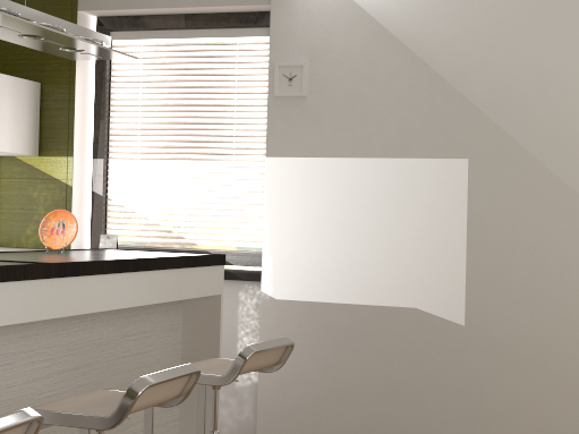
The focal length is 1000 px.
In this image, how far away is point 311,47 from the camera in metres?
5.33

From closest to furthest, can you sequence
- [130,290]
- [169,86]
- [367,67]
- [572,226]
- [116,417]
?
[116,417]
[130,290]
[572,226]
[367,67]
[169,86]

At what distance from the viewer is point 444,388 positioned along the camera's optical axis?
505cm

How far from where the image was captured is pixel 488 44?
4998 mm

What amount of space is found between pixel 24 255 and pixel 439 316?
2088mm

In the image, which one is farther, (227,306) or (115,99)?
(115,99)

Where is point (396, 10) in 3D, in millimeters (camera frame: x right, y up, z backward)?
(548, 1057, -5170)

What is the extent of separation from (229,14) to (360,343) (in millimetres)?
2033

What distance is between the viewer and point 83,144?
19.8 feet

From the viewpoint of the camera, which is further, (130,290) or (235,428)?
(235,428)

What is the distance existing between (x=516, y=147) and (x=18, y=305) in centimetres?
264

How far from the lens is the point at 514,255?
16.2 feet

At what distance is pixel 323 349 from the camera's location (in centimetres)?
528

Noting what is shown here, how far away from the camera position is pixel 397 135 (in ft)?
16.9

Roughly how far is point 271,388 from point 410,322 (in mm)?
853

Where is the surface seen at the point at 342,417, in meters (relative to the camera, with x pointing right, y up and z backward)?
(0.28, -1.05, -5.24)

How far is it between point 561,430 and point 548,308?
0.60m

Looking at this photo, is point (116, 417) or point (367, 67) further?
point (367, 67)

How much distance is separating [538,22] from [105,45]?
2.09 meters

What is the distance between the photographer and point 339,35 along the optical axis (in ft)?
17.3

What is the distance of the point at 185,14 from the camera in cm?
588

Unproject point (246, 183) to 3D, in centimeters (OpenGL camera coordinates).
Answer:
(-24, 19, -578)

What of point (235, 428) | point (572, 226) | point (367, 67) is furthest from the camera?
point (235, 428)
